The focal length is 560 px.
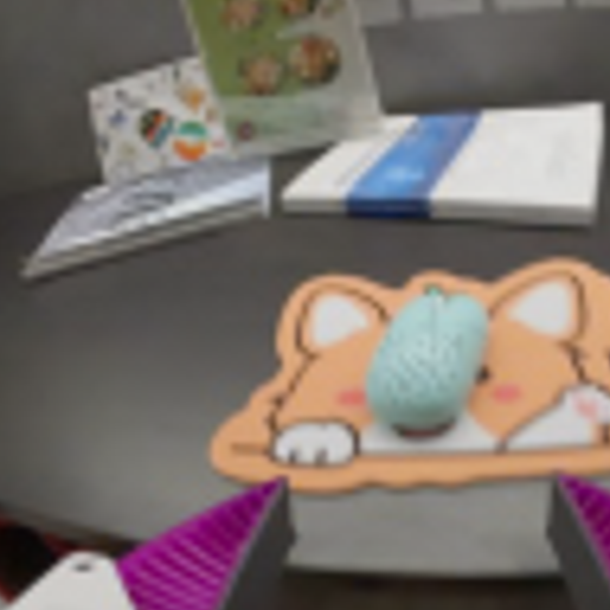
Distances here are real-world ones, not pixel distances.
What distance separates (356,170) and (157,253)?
0.223 metres

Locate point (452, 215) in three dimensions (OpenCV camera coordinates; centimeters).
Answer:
(12.7, -7.8, 47.4)

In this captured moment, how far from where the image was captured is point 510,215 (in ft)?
1.459

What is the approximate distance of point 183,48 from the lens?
2.403 ft

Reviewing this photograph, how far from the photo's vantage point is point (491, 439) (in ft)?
0.907

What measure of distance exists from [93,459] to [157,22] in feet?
2.063

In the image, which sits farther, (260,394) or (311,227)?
(311,227)

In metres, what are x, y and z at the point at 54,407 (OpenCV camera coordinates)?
(-0.195, 0.080, 0.397)

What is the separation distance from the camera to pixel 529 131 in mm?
545

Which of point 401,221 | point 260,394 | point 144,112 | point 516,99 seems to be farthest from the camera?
point 144,112

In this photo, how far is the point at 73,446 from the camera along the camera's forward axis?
355 mm

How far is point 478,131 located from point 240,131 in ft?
1.012

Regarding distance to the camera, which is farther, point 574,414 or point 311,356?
point 311,356

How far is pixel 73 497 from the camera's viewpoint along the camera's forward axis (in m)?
0.316

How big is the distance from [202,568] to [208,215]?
0.493 metres

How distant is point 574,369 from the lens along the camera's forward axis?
29.7 centimetres

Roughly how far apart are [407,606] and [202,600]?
1.255 metres

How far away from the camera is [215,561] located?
0.400 ft

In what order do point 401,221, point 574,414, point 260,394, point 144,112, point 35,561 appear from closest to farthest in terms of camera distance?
point 574,414, point 260,394, point 401,221, point 144,112, point 35,561

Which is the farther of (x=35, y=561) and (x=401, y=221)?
(x=35, y=561)

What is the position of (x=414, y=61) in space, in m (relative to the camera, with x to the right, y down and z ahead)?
(0.132, -0.312, 0.662)

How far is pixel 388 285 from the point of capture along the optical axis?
1.375 feet

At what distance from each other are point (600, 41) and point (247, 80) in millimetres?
450
